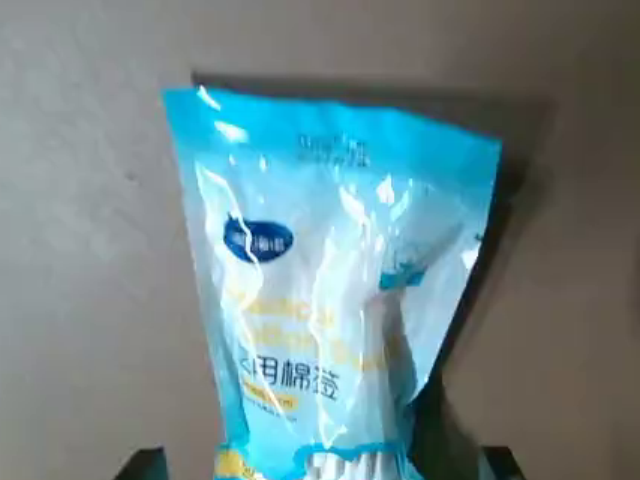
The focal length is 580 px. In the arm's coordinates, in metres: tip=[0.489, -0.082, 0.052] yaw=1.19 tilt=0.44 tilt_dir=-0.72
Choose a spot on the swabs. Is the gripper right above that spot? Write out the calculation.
Swabs: pixel (330, 309)
Where the gripper would land: (350, 368)
Offset right in the picture ≈ -0.007 m
Offset up in the picture ≈ 0.019 m
Picture right, in the arm's axes = (cos(yaw), sin(yaw)) = (cos(1.19), sin(1.19)) = (0.372, 0.928)
Picture up, in the arm's axes = (-sin(yaw), cos(yaw)) = (-0.928, 0.372)
Move = offset right · picture right + offset up · picture up = -0.007 · (0.372, 0.928) + 0.019 · (-0.928, 0.372) = (-0.020, 0.001) m
Goal = tip + move = (0.489, -0.082) + (-0.020, 0.001) = (0.469, -0.081) m
Length of the move = √((-0.020)² + 0.001²) = 0.02002 m
Lined up (within 0.02 m)? 0.02002 ≥ 0.02, so no
